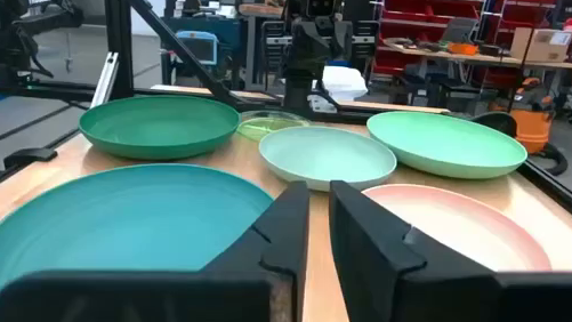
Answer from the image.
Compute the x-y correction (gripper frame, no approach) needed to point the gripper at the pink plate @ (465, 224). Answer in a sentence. It's 203 mm to the right and 193 mm down in the gripper's frame.
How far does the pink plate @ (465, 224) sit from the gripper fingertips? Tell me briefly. Approximately 385 mm.
